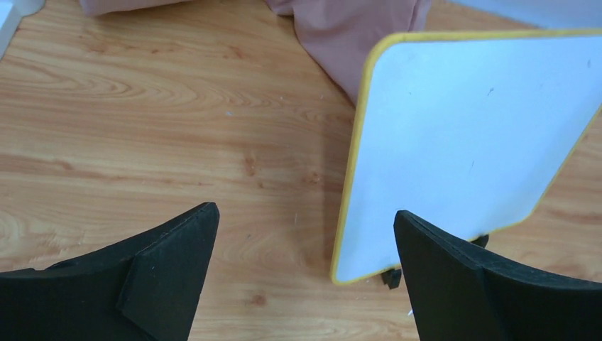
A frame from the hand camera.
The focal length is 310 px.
**Question:** Seen from the camera, which is farther off, pixel (177, 222) or pixel (313, 318)? Tell me briefly.
**Answer:** Pixel (313, 318) is more distant.

**Question:** Pixel (319, 148) — depth? Round it. Tell me briefly.
**Answer:** Approximately 44 cm.

**Question:** Which one is less deep in the scene, pixel (143, 260) or pixel (164, 68)? Tell me briefly.
**Answer:** Pixel (143, 260), it seems.

**Question:** Give me the range from the camera to pixel (262, 246). Round it. Tell me briefly.
**Answer:** 38 cm.

**Question:** Compute the depth of pixel (40, 147) in camera coordinates. Round it. Tell me briefly.
**Answer:** 35 cm from the camera.

